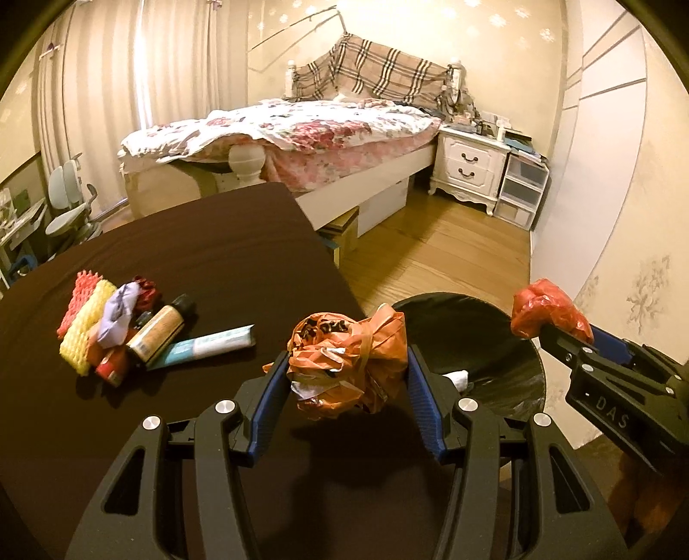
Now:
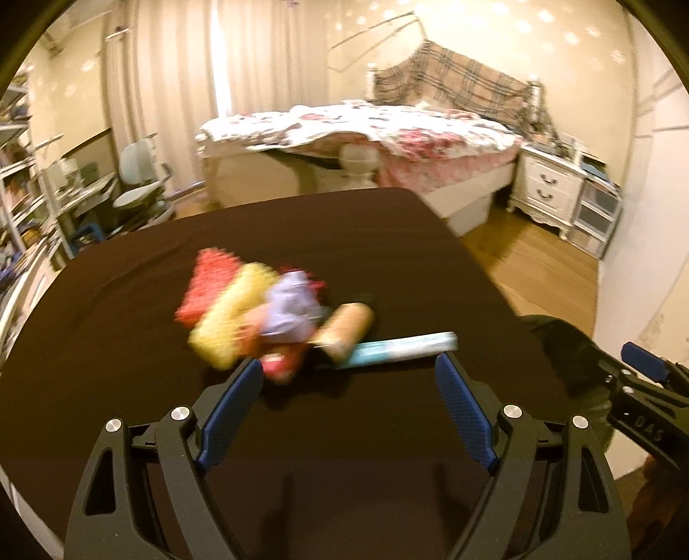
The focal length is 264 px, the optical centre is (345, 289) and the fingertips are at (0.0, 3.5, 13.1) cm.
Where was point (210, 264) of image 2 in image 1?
[83, 285]
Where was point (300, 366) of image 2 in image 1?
[126, 367]
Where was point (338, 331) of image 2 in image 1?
[146, 333]
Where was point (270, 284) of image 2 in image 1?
[108, 297]
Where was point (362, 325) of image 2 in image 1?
[169, 326]
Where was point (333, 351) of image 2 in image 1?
[138, 351]
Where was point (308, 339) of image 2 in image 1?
[124, 342]
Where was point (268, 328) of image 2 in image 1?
[99, 335]
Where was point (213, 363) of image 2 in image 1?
[76, 370]
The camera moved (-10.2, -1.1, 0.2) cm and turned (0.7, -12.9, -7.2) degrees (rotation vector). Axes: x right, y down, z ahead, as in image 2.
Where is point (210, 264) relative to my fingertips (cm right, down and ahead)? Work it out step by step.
Same point in image 1: (83, 285)
Lens distortion: too large to triangulate
Estimated depth ~ 23.0 cm
Right of the camera ~ -13.0 cm
Down from the camera ~ -2.5 cm
From the fingertips = (right, down, depth) - fingertips = (-13.0, -2.5, 23.0) - (0.0, 3.5, 13.1) = (-13.0, -6.0, 9.9) cm
Between the fingers? no
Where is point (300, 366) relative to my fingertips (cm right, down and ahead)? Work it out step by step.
Same point in image 1: (126, 367)
Lens distortion: too large to triangulate
Estimated depth ~ 17.2 cm
Right of the camera ~ -3.1 cm
Down from the camera ~ 5.2 cm
From the fingertips = (right, down, depth) - fingertips = (-3.1, 5.2, 17.2) - (0.0, 3.5, 13.1) = (-3.1, 1.7, 4.1) cm
Between the fingers? no
